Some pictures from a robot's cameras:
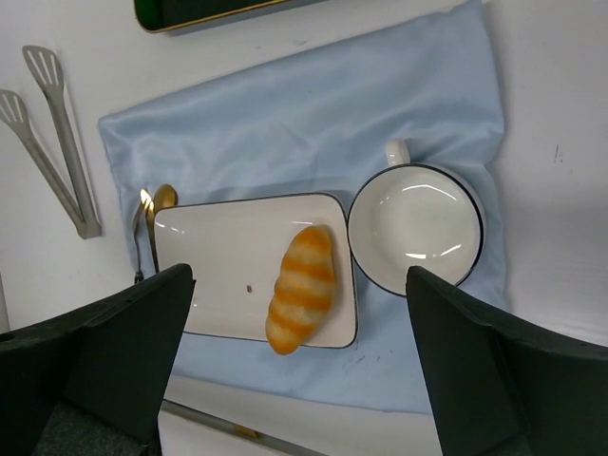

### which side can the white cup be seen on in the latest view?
right

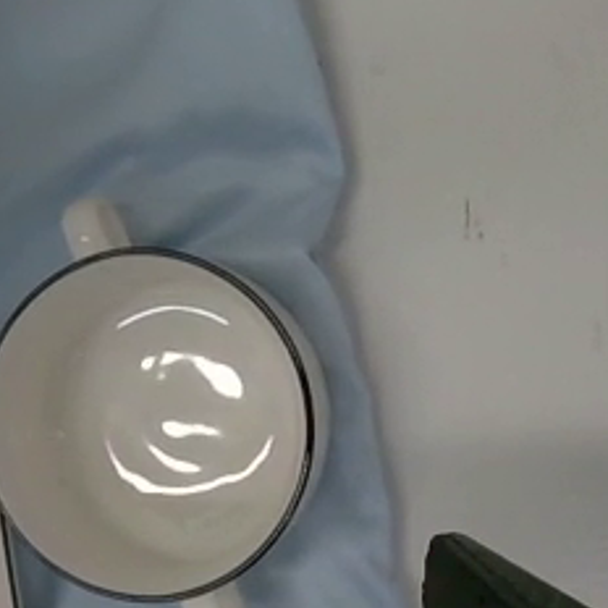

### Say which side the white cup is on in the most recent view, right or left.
left

